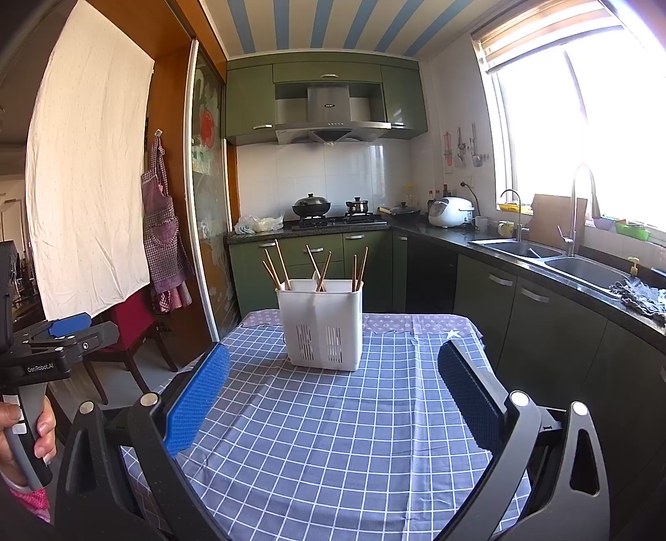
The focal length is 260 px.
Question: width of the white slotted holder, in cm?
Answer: 14.1 cm.

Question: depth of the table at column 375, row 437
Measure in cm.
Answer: 29.7 cm.

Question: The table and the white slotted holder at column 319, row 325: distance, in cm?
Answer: 20.7 cm.

